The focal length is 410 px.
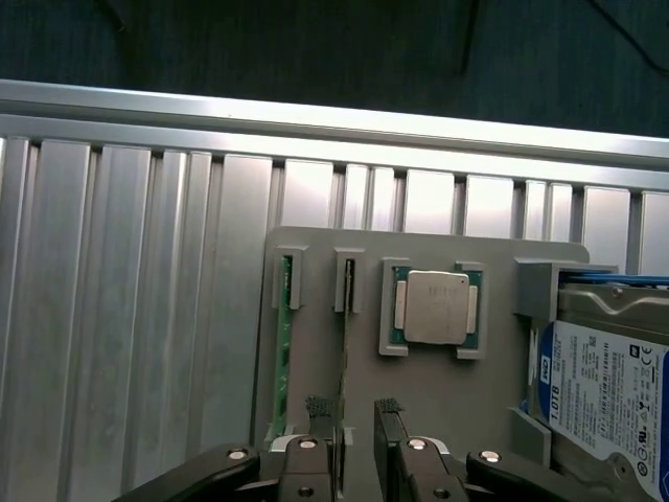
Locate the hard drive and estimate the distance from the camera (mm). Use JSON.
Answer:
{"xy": [612, 382], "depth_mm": 181}

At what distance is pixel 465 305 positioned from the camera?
9.69 inches

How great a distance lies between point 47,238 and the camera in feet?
0.861

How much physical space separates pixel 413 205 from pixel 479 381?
11.9 cm

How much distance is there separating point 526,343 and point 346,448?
0.428ft

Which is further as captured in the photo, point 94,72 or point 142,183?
point 94,72

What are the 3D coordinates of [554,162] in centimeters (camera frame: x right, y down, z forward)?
(14.7, -6.2, 27.3)

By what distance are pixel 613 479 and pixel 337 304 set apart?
0.493ft

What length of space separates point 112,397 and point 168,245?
103 millimetres

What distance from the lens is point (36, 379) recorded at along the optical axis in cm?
25.9

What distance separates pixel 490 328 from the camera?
260 millimetres

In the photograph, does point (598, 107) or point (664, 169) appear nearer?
point (664, 169)

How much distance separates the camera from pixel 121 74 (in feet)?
3.609

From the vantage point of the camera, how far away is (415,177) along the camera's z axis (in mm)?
270

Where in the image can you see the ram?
[345, 334]

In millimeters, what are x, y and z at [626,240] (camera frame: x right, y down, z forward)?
(195, -11, 272)

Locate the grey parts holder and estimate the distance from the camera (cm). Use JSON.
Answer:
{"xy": [492, 418], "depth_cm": 25.9}

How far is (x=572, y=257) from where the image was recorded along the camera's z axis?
264 mm

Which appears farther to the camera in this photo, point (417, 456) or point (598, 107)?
point (598, 107)

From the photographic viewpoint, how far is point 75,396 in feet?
0.851

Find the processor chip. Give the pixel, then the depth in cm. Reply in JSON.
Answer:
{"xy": [438, 307], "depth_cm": 24.6}
